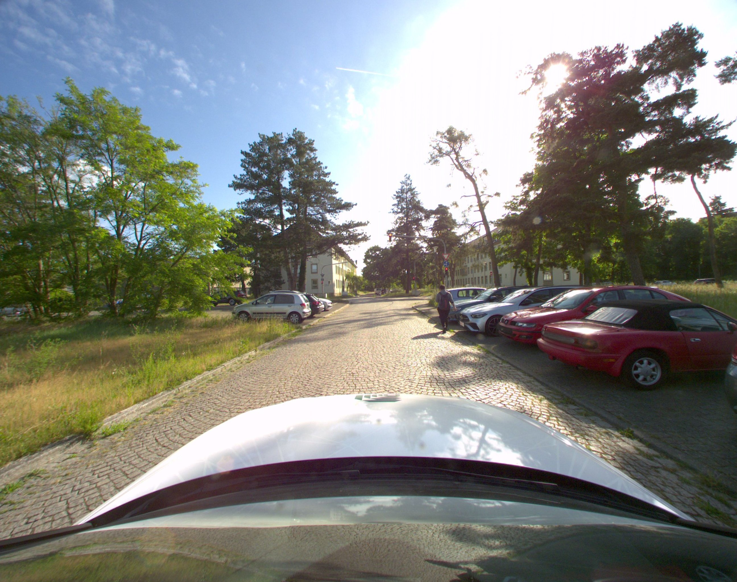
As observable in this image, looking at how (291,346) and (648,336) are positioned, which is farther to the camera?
(291,346)

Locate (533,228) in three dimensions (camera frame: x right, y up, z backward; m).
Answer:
(7.96, 3.02, -13.75)

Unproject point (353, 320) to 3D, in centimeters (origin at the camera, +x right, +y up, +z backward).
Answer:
(-104, -154, -1379)

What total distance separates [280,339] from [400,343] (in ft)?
14.0

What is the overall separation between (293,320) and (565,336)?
1128 centimetres

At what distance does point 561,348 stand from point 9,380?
992cm

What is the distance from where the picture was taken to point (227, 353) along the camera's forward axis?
6.70 meters

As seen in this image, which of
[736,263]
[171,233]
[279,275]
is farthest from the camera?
[736,263]

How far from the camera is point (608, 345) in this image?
13.3 feet

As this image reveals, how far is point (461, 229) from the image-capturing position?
1318 inches

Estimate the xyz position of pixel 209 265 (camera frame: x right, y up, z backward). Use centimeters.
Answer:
(-777, 111, -1309)

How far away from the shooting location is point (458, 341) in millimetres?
8014

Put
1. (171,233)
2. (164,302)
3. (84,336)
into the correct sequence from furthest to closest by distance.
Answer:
(164,302) > (171,233) > (84,336)

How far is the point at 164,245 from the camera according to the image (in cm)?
1132

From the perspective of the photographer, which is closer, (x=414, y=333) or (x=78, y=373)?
(x=78, y=373)

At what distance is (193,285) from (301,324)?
4819 mm

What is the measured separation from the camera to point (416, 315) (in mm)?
15574

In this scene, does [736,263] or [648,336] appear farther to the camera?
[736,263]

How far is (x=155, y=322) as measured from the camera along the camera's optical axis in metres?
11.2

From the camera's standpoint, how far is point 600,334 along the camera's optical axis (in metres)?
4.15

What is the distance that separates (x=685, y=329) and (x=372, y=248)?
6907 cm

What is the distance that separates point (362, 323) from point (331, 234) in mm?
25228

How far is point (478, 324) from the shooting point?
28.2 ft
